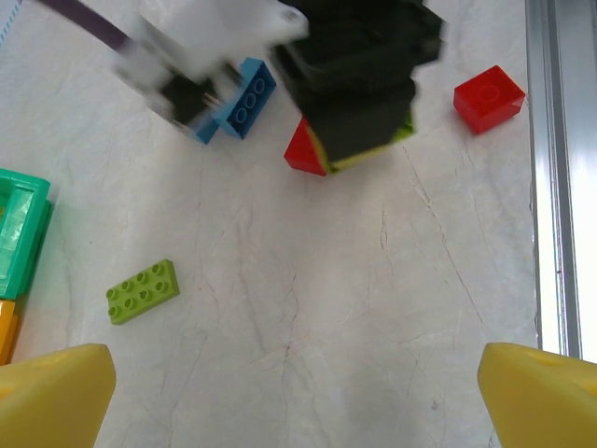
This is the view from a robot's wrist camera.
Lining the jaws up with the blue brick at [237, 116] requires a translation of 4.9 cm to the left and 1.7 cm up.
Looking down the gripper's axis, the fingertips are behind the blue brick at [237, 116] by 26.5 cm.
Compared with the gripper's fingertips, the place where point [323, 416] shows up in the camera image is lower.
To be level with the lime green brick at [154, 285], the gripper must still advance 18.1 cm.
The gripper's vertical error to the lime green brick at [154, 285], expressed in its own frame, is 10.4 cm down.
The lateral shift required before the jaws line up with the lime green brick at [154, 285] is 11.5 cm to the left.
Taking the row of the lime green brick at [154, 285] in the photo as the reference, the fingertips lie below it.
